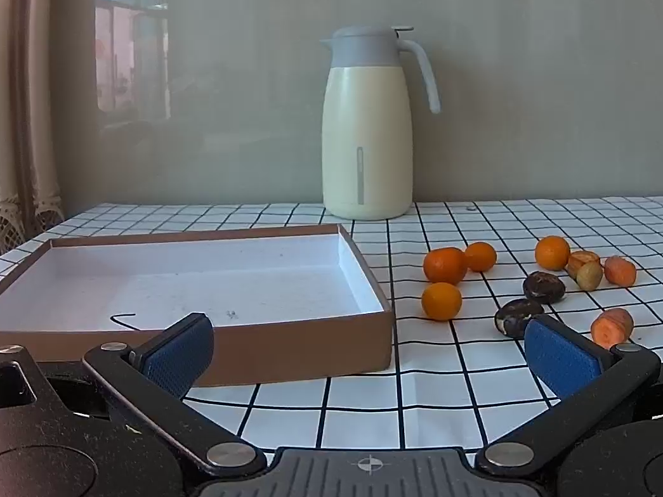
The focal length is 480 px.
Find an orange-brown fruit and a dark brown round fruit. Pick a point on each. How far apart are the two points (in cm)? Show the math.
Orange-brown fruit: pixel (443, 265), depth ≈ 44.6 cm
Dark brown round fruit: pixel (545, 288), depth ≈ 40.8 cm
Difference in the image plane ≈ 9.3 cm
Depth difference = 44.6 − 40.8 = 3.8 cm
Straight-line distance = √(difference in the image plane² + depth difference²) = √(9.3² + 3.8²) = 10.0 cm
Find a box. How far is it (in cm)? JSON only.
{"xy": [295, 302], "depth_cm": 42.2}
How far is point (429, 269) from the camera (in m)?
0.453
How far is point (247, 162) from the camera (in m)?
0.787
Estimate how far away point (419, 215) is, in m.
0.703
